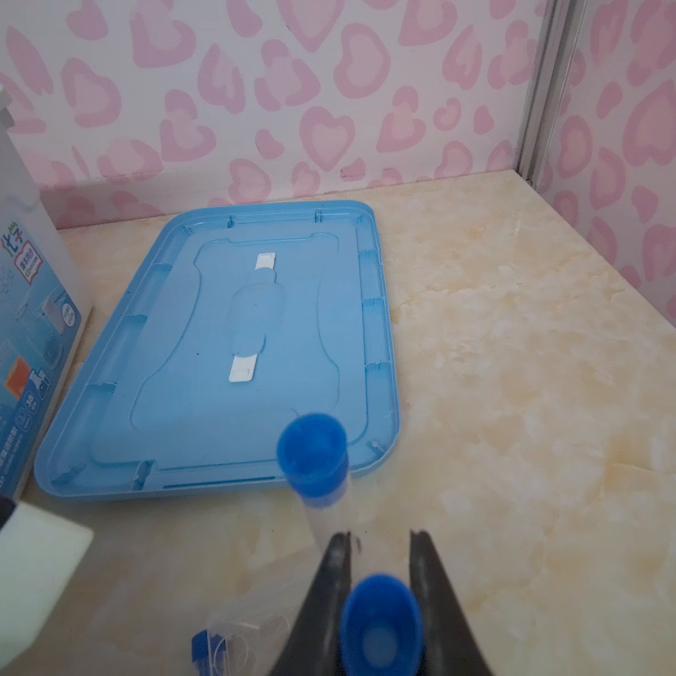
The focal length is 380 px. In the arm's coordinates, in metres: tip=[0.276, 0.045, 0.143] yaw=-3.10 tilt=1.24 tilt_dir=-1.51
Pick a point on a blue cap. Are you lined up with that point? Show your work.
Blue cap: at (382, 639)
Where the gripper would land if lowered straight down: (389, 647)
Error right in the image ~ 0.002 m
Error up in the image ~ -0.018 m (measured in the arm's xy plane; from this camera angle, the point appears above the landing spot)
Image right, in the arm's axes = (cos(yaw), sin(yaw)) = (cos(-3.10), sin(-3.10)) = (-0.999, -0.042)
Image up, in the arm's axes = (-sin(yaw), cos(yaw)) = (0.042, -0.999)
Move = error right * image right + error up * image up = 0.002 * (-0.999, -0.042) + (-0.018) * (0.042, -0.999) = (-0.003, 0.018) m
Goal = tip + move = (0.276, 0.045) + (-0.003, 0.018) = (0.273, 0.063) m
Distance to move = sqrt((-0.003)**2 + 0.018**2) = 0.018 m
Lined up (within 0.02 m)? 0.018 < 0.02, so yes
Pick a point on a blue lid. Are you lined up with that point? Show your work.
Blue lid: at (247, 334)
Where the gripper would land if lowered straight down: (389, 647)
Error right in the image ~ -0.117 m
Error up in the image ~ 0.207 m
Image right, in the arm's axes = (cos(yaw), sin(yaw)) = (cos(-3.10), sin(-3.10)) = (-0.999, -0.042)
Image up, in the arm's axes = (-sin(yaw), cos(yaw)) = (0.042, -0.999)
Move = error right * image right + error up * image up = -0.117 * (-0.999, -0.042) + 0.207 * (0.042, -0.999) = (0.126, -0.202) m
Goal = tip + move = (0.276, 0.045) + (0.126, -0.202) = (0.402, -0.157) m
Distance to move = sqrt(0.126**2 + (-0.202)**2) = 0.238 m
Lined up (within 0.02 m)? 0.238 >= 0.02, so no
